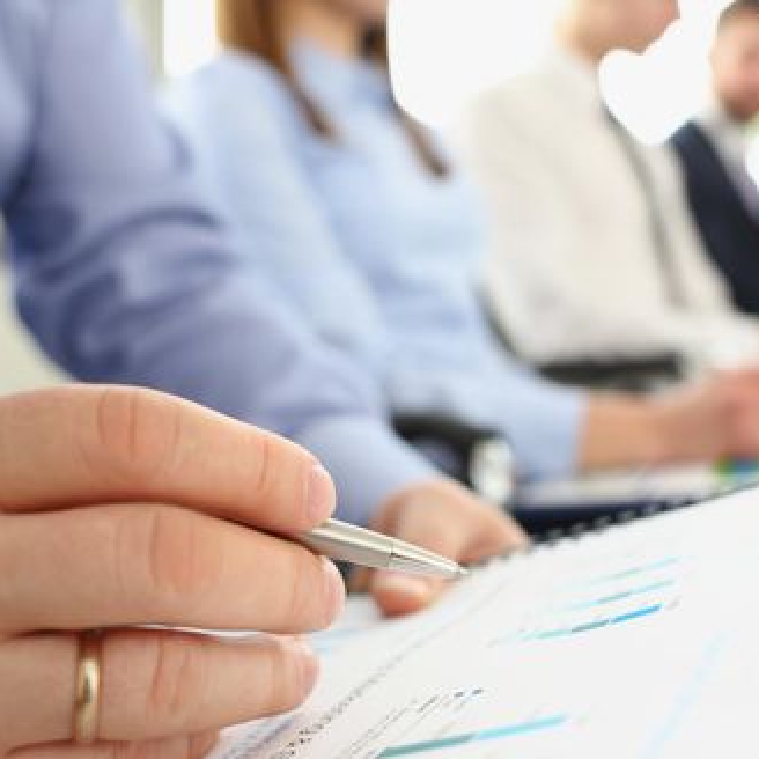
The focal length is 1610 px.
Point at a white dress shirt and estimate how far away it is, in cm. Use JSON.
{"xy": [591, 232], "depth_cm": 227.4}
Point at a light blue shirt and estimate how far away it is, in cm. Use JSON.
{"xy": [371, 241], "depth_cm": 156.3}
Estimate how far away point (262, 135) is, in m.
1.44
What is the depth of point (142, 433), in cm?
61.7
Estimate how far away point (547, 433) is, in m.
1.42
